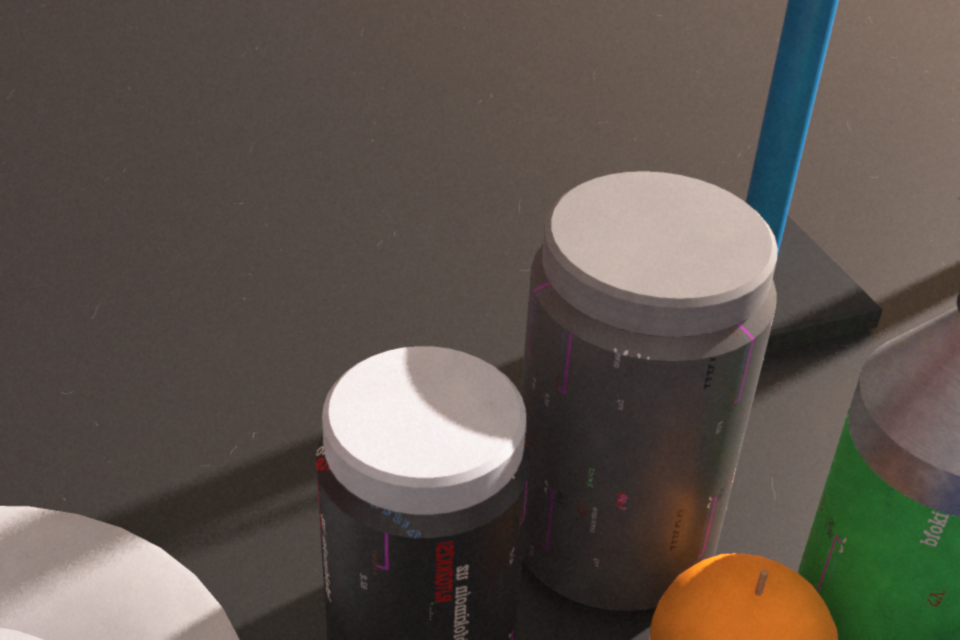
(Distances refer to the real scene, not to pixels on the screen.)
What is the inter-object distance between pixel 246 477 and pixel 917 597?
260mm

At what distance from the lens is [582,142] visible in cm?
71.5

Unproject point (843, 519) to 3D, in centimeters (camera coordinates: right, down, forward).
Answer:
(11.9, 6.6, 40.1)

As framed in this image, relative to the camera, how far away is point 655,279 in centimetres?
36.8

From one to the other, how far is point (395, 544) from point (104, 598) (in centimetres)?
14.2

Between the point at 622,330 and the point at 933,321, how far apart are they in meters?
0.097

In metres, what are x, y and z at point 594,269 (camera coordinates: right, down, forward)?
(0.035, -0.015, 0.371)

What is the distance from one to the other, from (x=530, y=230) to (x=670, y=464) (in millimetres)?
264

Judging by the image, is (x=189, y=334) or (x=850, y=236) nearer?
(x=189, y=334)

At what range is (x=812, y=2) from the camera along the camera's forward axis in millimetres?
507

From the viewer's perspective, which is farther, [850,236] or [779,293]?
[850,236]

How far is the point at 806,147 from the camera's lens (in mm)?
721

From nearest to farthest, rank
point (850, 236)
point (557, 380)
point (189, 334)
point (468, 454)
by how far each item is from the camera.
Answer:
point (468, 454) → point (557, 380) → point (189, 334) → point (850, 236)

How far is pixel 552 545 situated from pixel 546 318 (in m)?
0.097

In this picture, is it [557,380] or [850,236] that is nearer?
[557,380]

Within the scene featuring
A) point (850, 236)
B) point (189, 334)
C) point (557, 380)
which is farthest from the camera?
point (850, 236)

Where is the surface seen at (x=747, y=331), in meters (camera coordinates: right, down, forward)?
(0.083, 0.004, 0.379)

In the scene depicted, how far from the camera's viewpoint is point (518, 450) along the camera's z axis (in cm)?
35.6

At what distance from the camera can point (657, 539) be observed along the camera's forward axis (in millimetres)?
423

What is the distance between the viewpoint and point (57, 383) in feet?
1.763

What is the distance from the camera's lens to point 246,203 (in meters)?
0.652

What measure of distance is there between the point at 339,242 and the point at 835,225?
0.872 feet

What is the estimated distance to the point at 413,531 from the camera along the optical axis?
1.145 feet
